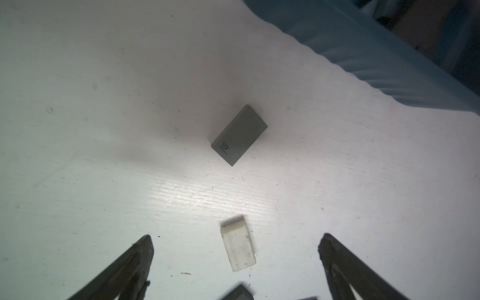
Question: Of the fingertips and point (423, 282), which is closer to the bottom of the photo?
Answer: point (423, 282)

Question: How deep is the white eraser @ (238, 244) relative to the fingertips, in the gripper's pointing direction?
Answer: 0.041 meters

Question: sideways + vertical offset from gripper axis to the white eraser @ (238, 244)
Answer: 0.001 meters right, 0.060 meters down

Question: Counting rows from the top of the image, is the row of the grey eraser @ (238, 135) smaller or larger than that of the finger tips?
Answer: smaller

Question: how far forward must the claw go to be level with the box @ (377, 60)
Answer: 0.051 meters

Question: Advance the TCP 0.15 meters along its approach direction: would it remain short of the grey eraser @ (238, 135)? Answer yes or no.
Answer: no

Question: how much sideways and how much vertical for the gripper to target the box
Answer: 0.084 meters right, 0.086 meters up

